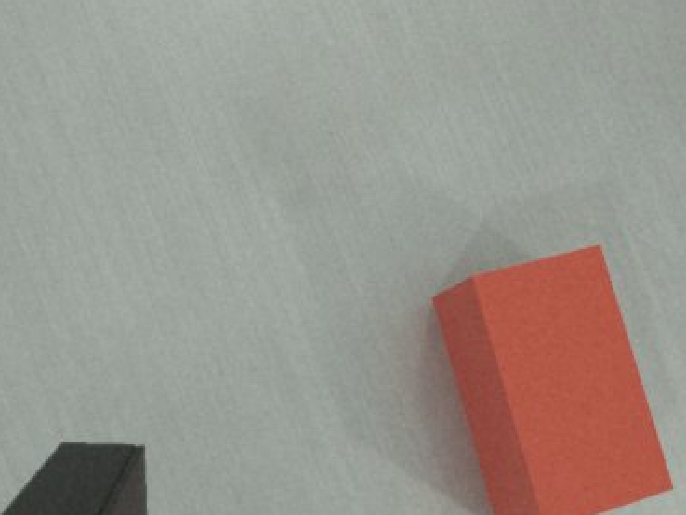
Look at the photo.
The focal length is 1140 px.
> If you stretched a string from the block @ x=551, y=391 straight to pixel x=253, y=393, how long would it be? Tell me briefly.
Approximately 2.4 inches.
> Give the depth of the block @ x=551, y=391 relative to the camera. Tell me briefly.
8.8 inches.
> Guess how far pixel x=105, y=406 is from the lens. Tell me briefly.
Pixel x=105, y=406 sits about 8.9 inches away.
